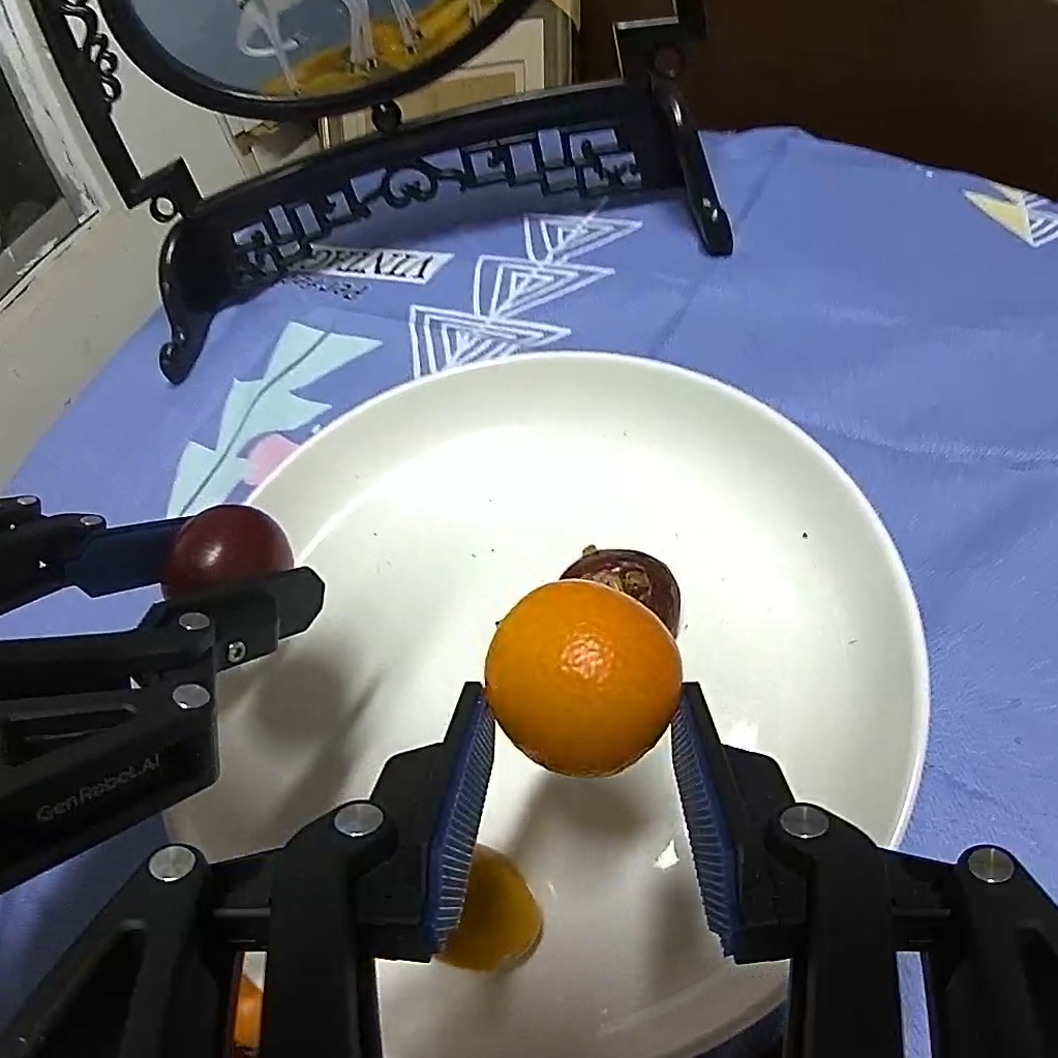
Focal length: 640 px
Which piece, left or right, would the orange at (582,673) land in if the picture were sliced top to bottom at a point between the orange at (582,673) and the small red fruit at (232,542)?
Answer: right
From the camera's view, which side of the small red fruit at (232,542) faces away from the orange at (582,673), right or left, so a sideways reach there won't hit the orange at (582,673)?
Answer: left
